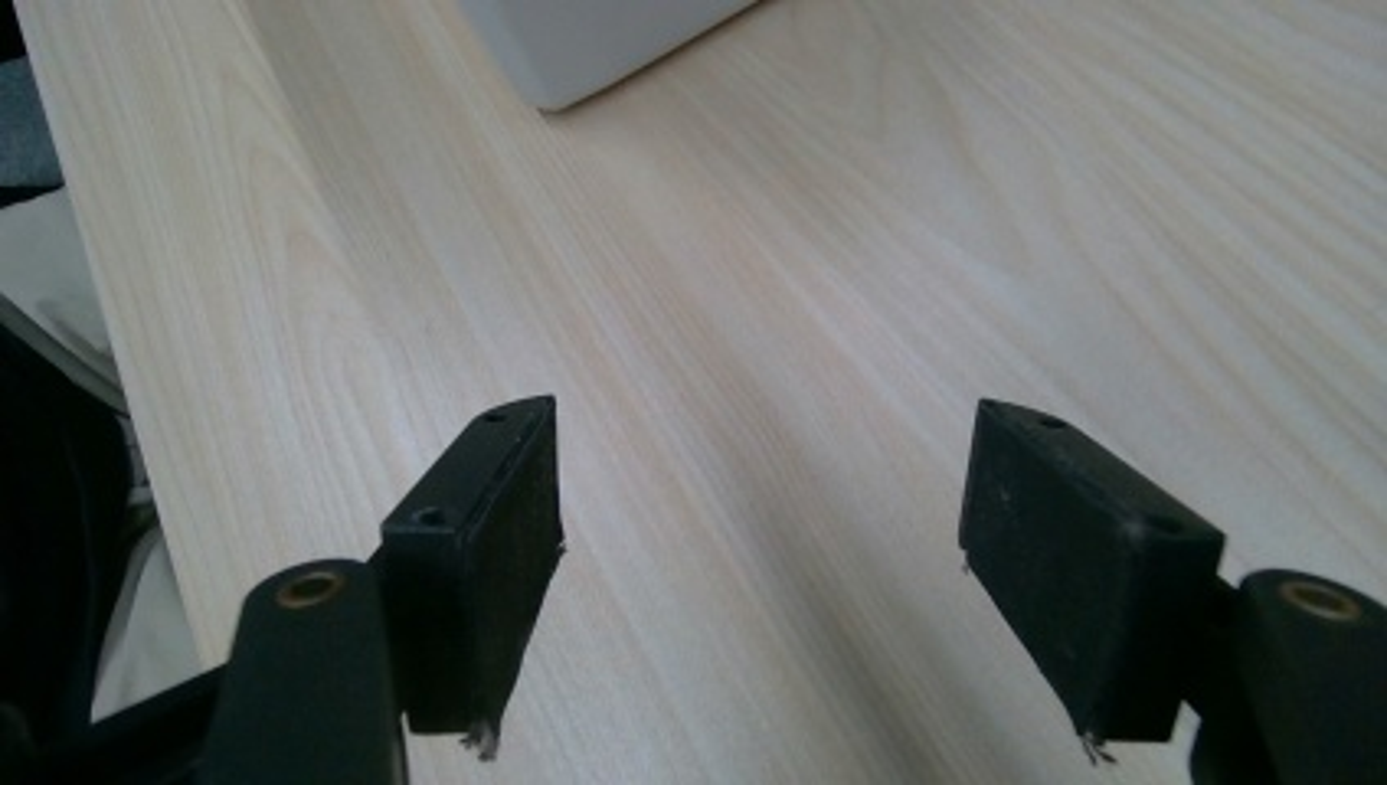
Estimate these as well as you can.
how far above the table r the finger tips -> 6.5 centimetres.
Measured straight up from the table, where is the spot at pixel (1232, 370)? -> 0.0 centimetres.
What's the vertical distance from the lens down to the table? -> 17.3 centimetres.
